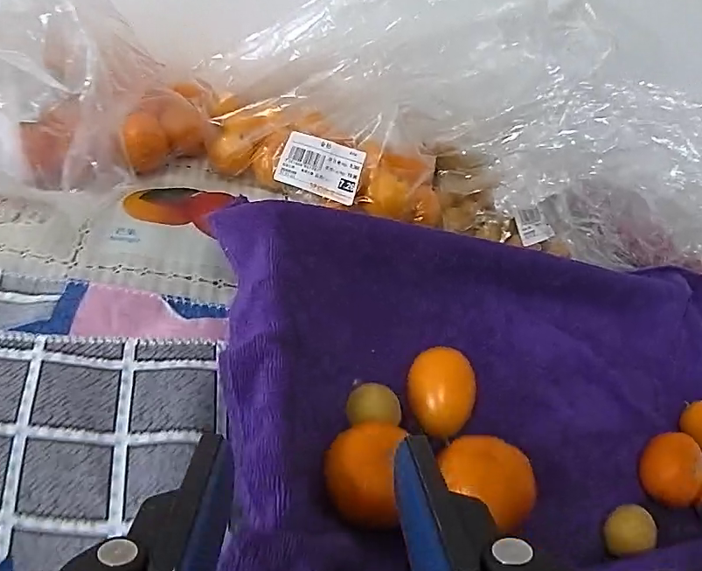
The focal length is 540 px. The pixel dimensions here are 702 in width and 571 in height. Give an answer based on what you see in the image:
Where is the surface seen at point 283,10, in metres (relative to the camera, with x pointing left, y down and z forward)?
(0.048, -0.210, 0.371)

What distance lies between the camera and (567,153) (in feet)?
1.173

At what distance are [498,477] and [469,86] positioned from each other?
11.15 inches

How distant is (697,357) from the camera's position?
339 millimetres

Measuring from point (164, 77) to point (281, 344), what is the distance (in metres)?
0.267

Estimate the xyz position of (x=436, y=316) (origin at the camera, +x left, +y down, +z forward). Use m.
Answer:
(-0.049, 0.018, 0.303)

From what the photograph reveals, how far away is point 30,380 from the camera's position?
0.197 m

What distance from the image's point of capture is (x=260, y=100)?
0.344 metres

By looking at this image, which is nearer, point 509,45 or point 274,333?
point 274,333

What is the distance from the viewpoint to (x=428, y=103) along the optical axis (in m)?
0.365

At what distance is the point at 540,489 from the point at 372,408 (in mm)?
96

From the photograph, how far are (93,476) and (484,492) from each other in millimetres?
147

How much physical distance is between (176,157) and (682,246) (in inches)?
15.86

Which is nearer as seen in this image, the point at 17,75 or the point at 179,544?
the point at 179,544

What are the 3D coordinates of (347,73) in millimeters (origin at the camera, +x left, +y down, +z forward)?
(1, -143, 343)

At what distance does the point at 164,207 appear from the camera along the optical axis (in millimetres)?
311

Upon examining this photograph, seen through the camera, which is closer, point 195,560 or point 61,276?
point 195,560

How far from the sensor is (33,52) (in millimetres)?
185

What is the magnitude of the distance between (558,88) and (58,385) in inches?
14.69

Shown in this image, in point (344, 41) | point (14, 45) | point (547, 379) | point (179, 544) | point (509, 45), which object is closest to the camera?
point (179, 544)

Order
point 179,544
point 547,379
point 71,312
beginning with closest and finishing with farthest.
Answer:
point 179,544 < point 71,312 < point 547,379

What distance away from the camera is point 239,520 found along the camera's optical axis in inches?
5.82

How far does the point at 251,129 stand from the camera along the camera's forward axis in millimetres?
351
